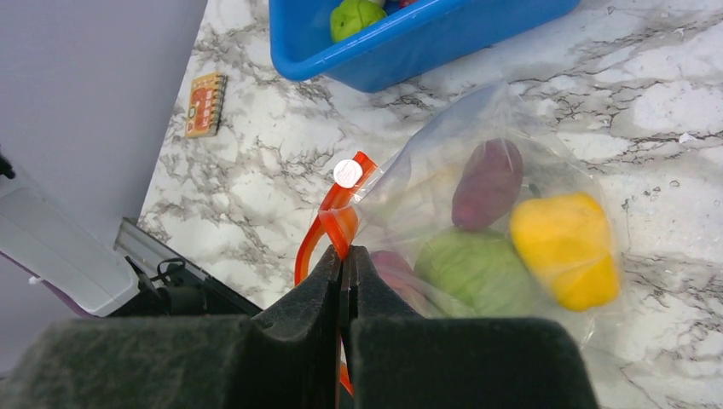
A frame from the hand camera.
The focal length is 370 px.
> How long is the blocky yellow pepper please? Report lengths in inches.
3.4 inches
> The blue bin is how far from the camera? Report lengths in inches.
12.9 inches
